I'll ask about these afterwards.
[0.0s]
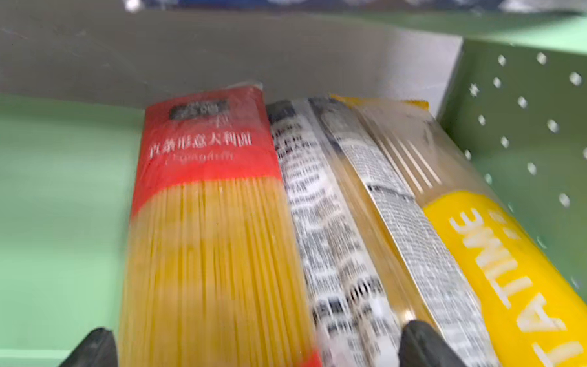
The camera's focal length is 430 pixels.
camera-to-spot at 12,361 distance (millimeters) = 176
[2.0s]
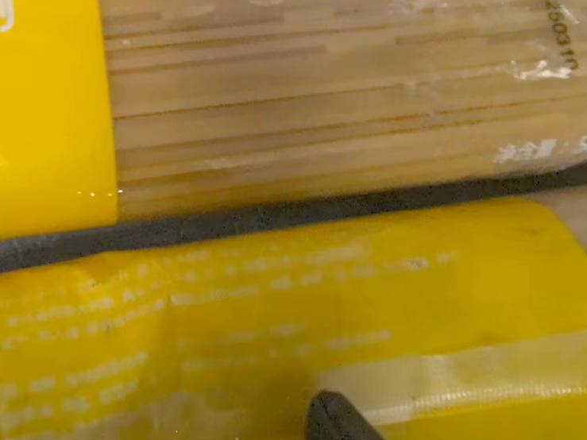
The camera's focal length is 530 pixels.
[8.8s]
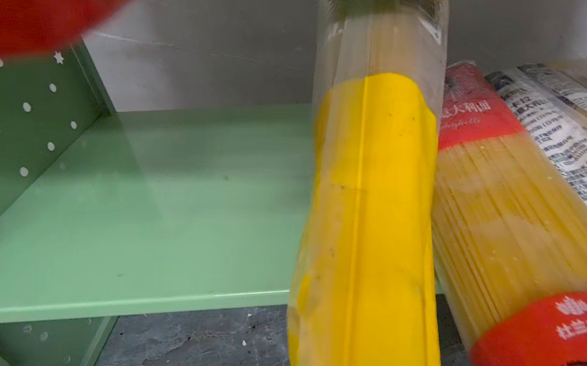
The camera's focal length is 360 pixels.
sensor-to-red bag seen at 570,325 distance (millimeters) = 106
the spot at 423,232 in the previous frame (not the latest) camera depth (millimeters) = 117
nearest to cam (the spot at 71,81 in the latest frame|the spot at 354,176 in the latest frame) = spot at 354,176 in the latest frame
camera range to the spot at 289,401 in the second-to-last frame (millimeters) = 99
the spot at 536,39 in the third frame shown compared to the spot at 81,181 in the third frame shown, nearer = spot at 81,181 in the third frame shown
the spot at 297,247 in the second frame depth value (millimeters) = 106
